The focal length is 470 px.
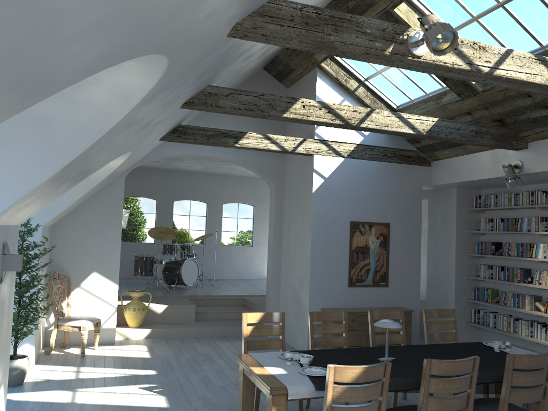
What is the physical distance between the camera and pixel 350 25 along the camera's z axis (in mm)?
3188

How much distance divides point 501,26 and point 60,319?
6.84m

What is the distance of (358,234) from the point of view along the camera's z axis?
760cm

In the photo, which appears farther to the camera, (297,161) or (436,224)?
(436,224)

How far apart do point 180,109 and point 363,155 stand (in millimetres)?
3608

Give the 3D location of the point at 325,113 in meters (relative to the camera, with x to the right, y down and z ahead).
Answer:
(0.57, -1.03, 5.32)

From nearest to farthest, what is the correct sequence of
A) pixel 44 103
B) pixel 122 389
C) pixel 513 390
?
pixel 44 103 → pixel 513 390 → pixel 122 389

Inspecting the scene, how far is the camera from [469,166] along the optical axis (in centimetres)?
731

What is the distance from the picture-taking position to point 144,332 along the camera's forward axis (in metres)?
7.90

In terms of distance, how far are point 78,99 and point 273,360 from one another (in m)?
2.60

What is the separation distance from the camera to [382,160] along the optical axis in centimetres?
784

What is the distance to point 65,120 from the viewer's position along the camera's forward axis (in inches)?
121

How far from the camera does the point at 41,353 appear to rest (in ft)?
22.1

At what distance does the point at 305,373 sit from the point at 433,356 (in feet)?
4.88

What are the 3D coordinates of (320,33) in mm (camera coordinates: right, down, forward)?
(303, -1126, 3106)

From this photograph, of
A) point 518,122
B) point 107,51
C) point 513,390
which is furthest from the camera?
point 518,122

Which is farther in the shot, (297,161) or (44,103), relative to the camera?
(297,161)

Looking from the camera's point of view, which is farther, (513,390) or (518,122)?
(518,122)

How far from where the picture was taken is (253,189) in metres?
13.8

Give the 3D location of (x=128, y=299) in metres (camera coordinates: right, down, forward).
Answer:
(-2.75, 1.78, 8.97)

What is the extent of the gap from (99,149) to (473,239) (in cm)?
688

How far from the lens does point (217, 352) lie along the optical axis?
7179 millimetres

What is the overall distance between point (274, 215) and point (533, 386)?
16.7ft
